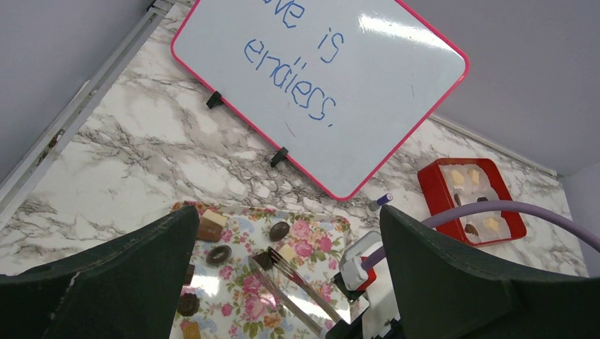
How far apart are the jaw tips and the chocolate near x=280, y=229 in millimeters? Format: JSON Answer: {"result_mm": 333}
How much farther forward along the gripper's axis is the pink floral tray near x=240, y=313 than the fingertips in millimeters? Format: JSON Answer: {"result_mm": 41}
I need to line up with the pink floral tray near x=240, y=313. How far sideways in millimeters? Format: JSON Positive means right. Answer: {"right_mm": -78}
